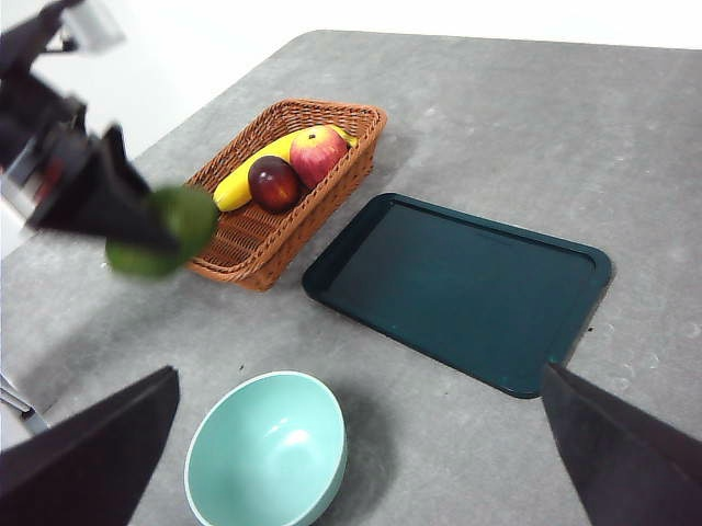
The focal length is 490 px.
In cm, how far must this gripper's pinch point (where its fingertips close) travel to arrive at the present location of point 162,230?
25.3

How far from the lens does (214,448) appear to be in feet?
1.243

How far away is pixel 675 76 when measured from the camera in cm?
60.5

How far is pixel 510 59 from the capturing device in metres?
0.731

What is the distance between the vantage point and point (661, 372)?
0.372 meters

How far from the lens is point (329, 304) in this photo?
492mm

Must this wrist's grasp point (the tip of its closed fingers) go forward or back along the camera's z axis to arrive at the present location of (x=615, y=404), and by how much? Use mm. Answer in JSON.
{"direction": "back", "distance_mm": 25}

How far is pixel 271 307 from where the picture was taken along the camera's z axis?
519mm

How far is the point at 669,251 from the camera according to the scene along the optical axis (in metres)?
0.441

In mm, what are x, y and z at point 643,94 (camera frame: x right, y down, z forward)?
(341, -201, 598)

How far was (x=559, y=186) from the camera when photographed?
1.737 feet

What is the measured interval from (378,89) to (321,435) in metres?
0.561

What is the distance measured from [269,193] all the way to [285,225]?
0.273ft

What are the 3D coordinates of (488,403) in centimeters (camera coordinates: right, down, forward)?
(10.1, 11.2, 38.9)

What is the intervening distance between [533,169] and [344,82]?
1.275 feet

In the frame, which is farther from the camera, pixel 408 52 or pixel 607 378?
pixel 408 52

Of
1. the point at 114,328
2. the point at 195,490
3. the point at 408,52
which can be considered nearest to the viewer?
the point at 195,490

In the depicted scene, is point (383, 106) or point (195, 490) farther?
point (383, 106)

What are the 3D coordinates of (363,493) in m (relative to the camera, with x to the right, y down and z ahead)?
(0.003, 0.174, 0.371)

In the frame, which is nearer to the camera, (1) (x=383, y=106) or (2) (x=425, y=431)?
(2) (x=425, y=431)

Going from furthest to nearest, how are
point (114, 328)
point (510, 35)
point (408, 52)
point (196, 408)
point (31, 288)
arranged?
1. point (408, 52)
2. point (510, 35)
3. point (31, 288)
4. point (114, 328)
5. point (196, 408)

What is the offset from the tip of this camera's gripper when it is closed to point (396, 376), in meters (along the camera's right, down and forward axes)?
(0.031, 0.070, 0.303)

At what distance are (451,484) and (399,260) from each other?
22.6 cm

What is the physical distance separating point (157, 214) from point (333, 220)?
27.4cm

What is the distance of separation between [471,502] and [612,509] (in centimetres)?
28.1

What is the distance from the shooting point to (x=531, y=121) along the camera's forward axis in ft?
2.030

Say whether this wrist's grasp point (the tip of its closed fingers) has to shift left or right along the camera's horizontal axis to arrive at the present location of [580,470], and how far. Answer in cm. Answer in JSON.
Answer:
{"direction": "right", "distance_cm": 4.5}
